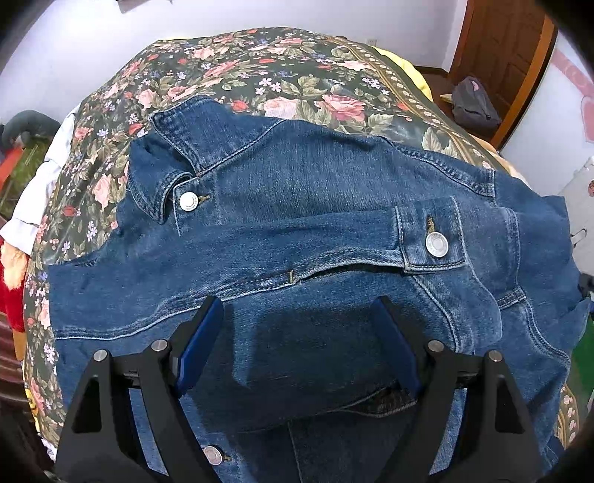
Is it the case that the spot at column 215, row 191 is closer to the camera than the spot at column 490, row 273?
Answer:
nope
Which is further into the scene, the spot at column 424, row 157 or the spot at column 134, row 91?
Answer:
the spot at column 134, row 91
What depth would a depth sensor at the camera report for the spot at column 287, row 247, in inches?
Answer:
roughly 5.7 in
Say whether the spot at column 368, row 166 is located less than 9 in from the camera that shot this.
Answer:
yep
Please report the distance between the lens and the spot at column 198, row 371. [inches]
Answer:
roughly 2.9 in
